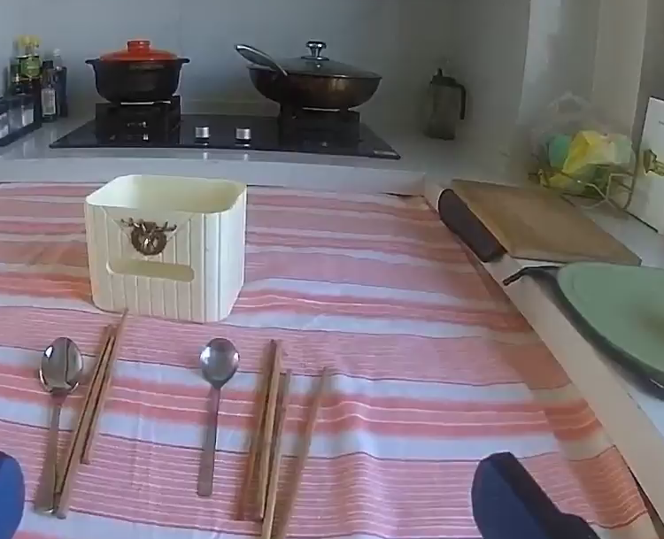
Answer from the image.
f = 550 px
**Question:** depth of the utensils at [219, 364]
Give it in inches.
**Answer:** 19.1 inches.

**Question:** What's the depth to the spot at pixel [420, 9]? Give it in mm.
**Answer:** 1460 millimeters.

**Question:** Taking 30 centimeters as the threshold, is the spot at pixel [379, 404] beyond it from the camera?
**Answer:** Yep.

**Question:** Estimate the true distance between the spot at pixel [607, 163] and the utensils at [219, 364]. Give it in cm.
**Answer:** 83.4 centimeters.

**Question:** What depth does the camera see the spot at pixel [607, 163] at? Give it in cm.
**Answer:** 93.7 centimeters.

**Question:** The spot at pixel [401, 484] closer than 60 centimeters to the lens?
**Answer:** Yep.

